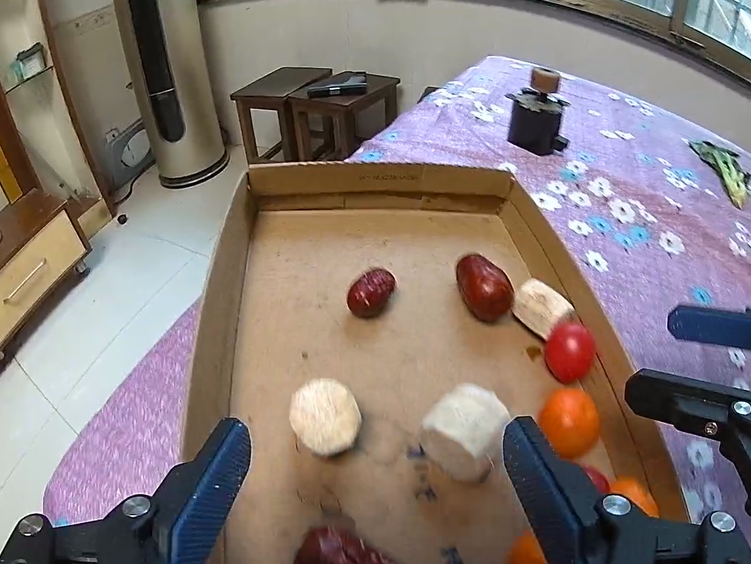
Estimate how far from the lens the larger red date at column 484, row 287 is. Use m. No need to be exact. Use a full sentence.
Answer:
The larger red date at column 484, row 287 sits 0.22 metres from the camera.
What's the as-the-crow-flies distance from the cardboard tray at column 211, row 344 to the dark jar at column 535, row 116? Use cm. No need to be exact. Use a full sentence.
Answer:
The straight-line distance between the cardboard tray at column 211, row 344 and the dark jar at column 535, row 116 is 37 centimetres.
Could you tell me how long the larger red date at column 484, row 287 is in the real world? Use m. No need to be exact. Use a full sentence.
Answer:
The estimated length of the larger red date at column 484, row 287 is 0.04 metres.
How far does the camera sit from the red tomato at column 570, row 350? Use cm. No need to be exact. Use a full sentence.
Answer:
The depth of the red tomato at column 570, row 350 is 20 centimetres.
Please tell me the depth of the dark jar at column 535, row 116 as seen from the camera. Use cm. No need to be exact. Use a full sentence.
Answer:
The dark jar at column 535, row 116 sits 36 centimetres from the camera.
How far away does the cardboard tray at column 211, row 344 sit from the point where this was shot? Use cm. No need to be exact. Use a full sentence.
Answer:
Seen from the camera, the cardboard tray at column 211, row 344 lies at a depth of 18 centimetres.
